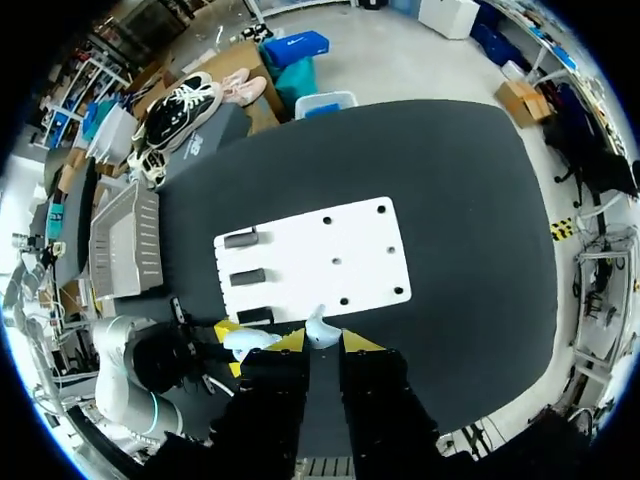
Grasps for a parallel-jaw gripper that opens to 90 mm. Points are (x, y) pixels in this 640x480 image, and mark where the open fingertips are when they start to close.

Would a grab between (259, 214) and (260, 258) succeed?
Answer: Yes

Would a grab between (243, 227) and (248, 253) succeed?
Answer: Yes

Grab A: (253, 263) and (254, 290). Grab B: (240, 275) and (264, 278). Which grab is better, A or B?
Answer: A

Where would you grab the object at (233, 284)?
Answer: [[249, 264], [254, 290]]

